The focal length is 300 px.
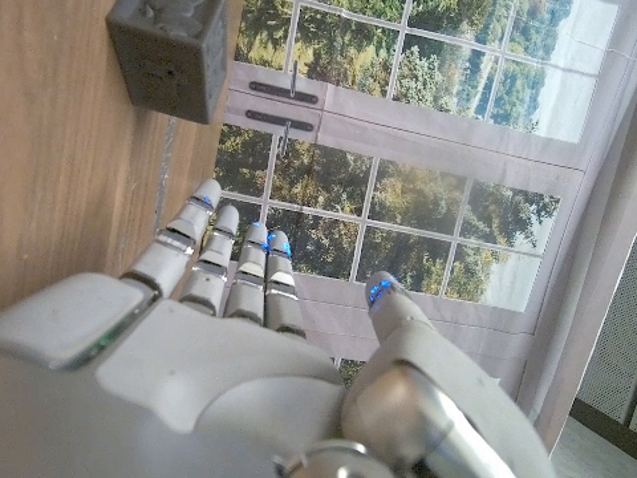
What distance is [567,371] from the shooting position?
718 mm

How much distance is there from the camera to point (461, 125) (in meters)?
0.62

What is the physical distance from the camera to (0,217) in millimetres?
106

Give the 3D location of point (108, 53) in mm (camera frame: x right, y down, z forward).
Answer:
(-119, -96, 159)

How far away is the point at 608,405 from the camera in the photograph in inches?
48.47

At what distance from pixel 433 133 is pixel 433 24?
0.18 m

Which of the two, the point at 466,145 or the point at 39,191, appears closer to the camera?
the point at 39,191

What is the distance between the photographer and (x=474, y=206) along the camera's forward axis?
2.111 feet

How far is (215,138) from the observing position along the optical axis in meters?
0.49

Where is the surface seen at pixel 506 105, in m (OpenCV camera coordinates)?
(0.358, -0.237, 0.626)

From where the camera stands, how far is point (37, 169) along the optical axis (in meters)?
0.12

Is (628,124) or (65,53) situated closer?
(65,53)

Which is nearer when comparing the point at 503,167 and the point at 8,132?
the point at 8,132

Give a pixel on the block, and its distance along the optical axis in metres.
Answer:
(166, 57), 0.168 metres

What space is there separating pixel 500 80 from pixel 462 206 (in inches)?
8.94

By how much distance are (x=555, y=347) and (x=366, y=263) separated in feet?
1.53

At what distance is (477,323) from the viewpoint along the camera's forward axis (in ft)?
2.23

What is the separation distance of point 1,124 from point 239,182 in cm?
45.2
